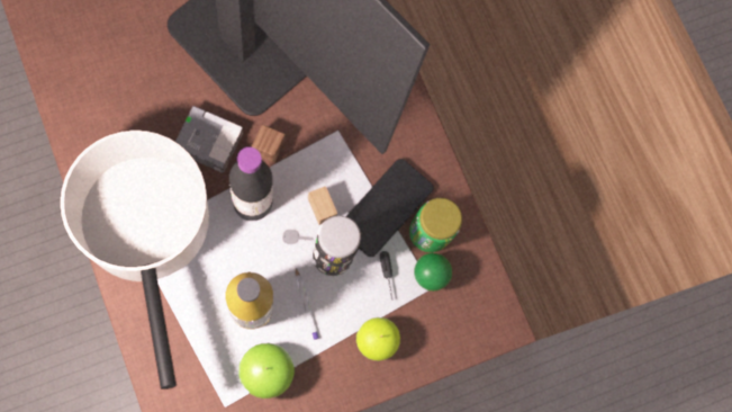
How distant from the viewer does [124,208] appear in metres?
1.373

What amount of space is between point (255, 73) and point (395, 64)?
448 mm

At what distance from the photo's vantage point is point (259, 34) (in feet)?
4.787

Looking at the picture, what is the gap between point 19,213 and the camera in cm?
219.0

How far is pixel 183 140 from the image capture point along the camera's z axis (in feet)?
4.540

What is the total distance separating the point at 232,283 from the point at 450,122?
111.0 centimetres

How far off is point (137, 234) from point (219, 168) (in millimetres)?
159

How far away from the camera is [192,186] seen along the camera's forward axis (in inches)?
54.83

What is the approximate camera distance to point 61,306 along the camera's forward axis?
2147mm

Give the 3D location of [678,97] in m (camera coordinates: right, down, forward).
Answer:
(0.415, -0.144, 1.252)

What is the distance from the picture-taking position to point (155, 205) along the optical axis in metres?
1.380

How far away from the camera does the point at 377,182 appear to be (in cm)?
141.9

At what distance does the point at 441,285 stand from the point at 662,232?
35.5cm

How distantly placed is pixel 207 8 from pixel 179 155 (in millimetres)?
275

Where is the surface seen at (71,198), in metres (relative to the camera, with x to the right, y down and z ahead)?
(-0.422, -0.011, 1.299)

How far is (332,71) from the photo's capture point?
4.045ft

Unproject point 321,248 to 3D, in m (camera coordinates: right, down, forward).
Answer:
(-0.061, 0.058, 1.256)
